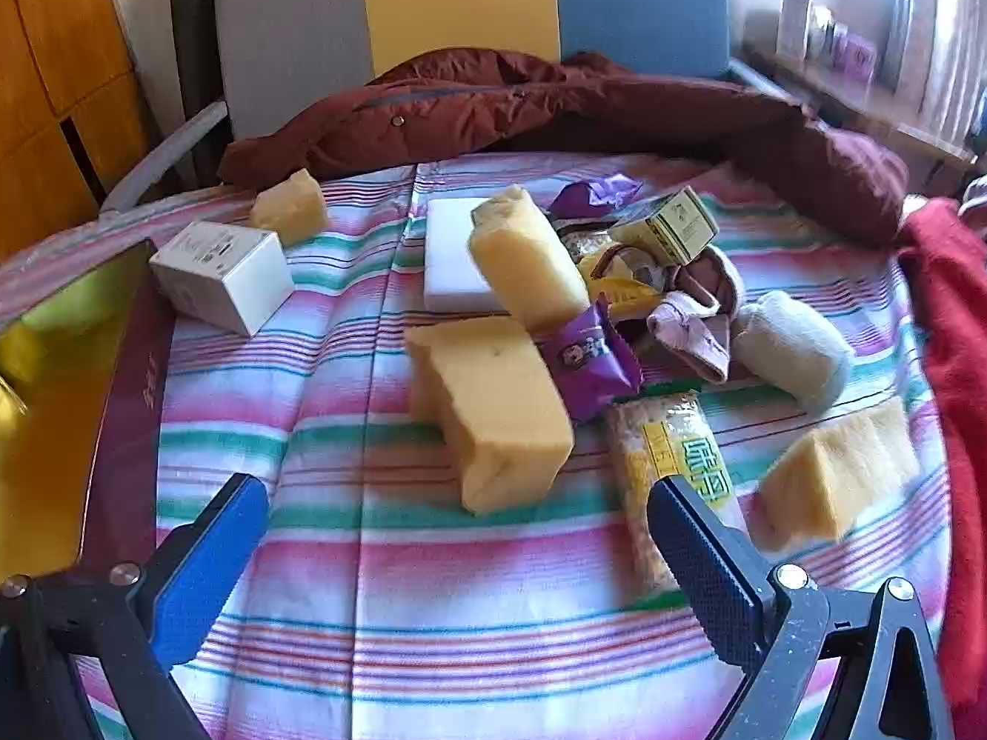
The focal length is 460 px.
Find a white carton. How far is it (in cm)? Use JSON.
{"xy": [221, 274], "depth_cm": 24.4}
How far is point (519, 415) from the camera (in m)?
0.162
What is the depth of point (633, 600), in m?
0.154
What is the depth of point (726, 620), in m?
0.063
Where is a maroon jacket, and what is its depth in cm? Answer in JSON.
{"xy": [448, 103], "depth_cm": 37.7}
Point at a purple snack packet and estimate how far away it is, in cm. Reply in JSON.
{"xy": [592, 364], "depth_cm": 18.8}
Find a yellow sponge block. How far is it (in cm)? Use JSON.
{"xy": [481, 378], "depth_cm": 17.5}
